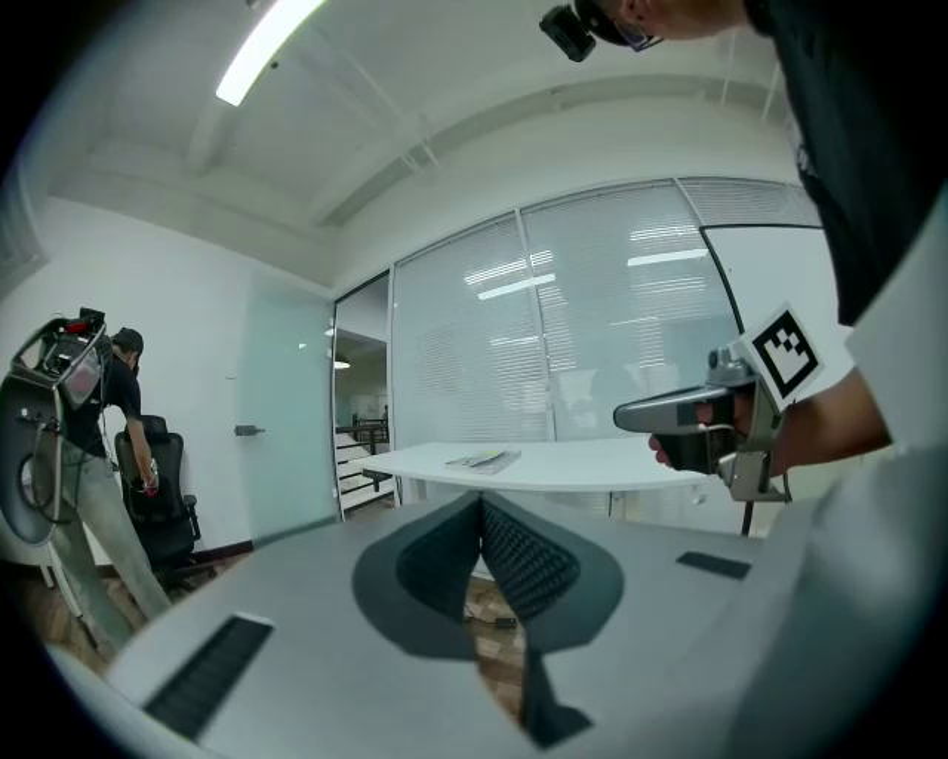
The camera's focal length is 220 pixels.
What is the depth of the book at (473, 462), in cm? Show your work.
Actual span ≈ 24.0 cm
Opposite edges: (446, 464), (516, 460)
Span in pixels = √((516 - 446)² + (464 - 460)²) = 70 px
Depth = focal length × actual span / span in pixels = 220 × 24.0 / 70 = 75.4 cm
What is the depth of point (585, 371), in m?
1.024
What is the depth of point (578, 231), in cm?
107.7
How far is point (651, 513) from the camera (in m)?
0.757
